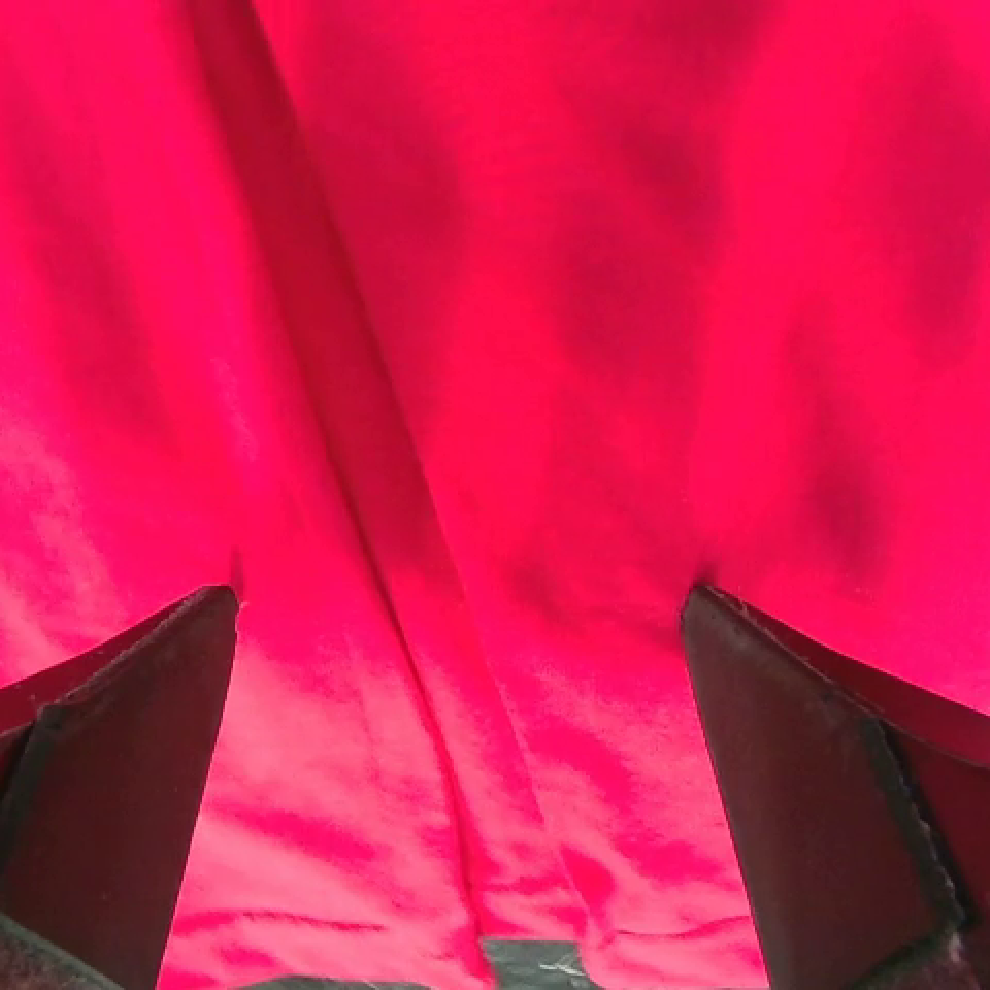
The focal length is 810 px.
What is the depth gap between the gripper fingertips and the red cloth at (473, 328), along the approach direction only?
Close to 1.6 cm.
